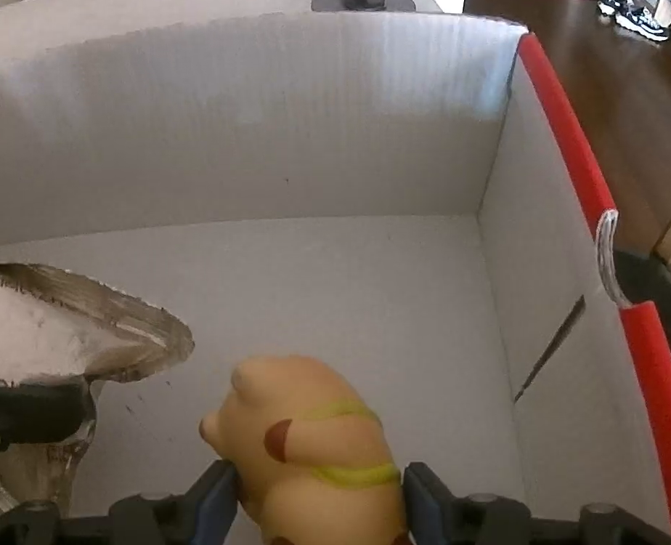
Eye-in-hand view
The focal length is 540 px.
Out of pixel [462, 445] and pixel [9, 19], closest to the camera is pixel [462, 445].
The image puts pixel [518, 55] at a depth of 18.6 cm.
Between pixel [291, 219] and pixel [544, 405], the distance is 14.9 cm.
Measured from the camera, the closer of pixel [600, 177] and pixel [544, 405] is pixel [600, 177].
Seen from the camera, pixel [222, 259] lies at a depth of 25.3 cm.
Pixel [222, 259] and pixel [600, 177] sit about 17.3 cm from each other.
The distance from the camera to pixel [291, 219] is 26.5 cm.
